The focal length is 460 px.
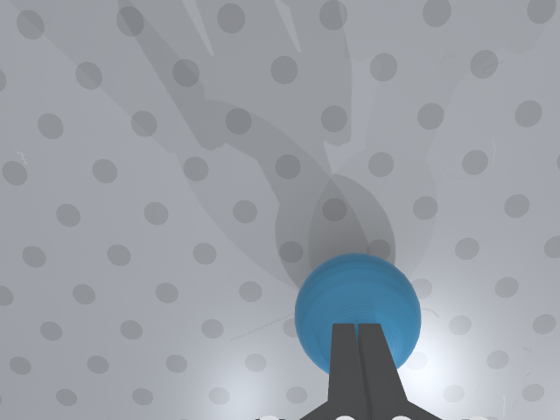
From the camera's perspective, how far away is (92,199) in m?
0.168

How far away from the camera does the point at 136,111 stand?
0.515 ft

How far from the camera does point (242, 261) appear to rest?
0.172 meters

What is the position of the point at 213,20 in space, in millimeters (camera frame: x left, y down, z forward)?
(21, -59, 146)

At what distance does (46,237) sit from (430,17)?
153mm

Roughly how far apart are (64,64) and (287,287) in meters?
0.107

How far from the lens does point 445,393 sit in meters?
0.185

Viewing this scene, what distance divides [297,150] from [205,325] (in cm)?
7.8

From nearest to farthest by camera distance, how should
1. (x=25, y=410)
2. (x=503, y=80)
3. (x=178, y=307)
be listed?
(x=503, y=80) < (x=178, y=307) < (x=25, y=410)

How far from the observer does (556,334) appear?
0.174 m

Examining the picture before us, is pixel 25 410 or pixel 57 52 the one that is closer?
pixel 57 52

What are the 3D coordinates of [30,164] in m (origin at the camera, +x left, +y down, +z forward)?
(0.087, -0.016, 0.165)

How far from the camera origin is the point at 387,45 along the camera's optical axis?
14.5 cm

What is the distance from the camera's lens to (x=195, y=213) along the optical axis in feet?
0.549

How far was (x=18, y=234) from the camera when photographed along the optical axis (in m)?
0.174

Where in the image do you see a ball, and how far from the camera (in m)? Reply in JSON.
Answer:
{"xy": [357, 303], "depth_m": 0.134}

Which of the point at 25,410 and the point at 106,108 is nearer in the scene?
the point at 106,108

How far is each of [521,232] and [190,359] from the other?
0.135 metres
